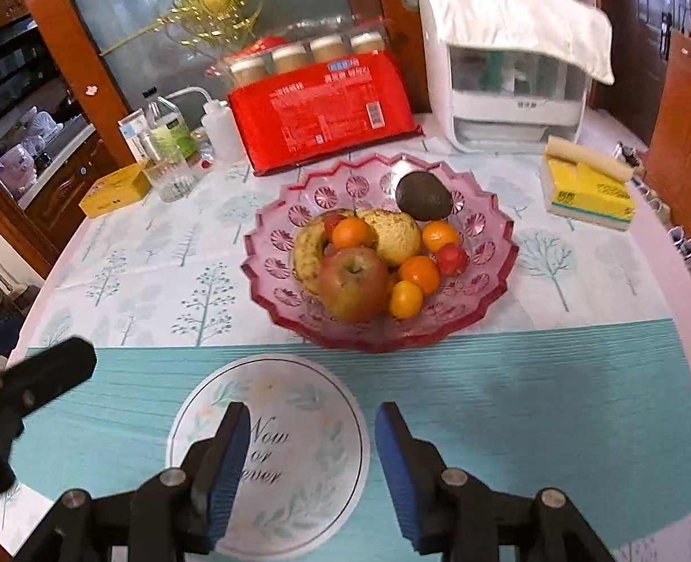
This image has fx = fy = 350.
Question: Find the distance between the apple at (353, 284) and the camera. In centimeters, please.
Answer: I'd say 28.4 centimeters.

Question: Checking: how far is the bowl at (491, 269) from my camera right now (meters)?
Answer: The camera is 0.306 meters from the bowl at (491, 269).

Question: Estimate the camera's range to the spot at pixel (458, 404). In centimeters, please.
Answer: 28.5 centimeters, roughly.

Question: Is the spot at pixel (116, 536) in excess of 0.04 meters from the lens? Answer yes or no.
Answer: yes

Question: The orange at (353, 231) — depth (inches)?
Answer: Close to 13.0 inches.

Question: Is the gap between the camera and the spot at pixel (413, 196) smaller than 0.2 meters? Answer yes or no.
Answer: no

